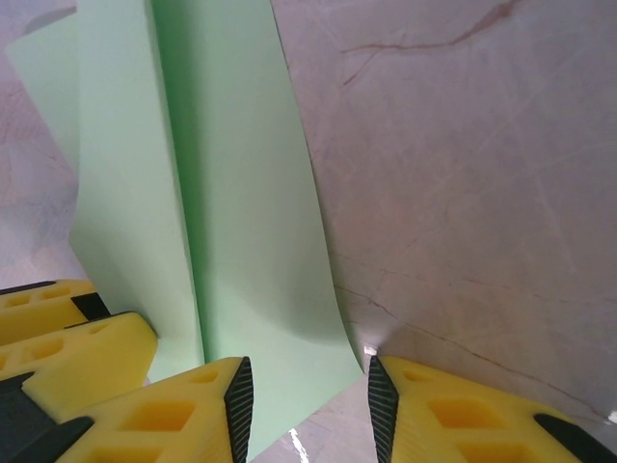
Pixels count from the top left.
To grasp the paper @ 127,240, the jaws have to slide left.
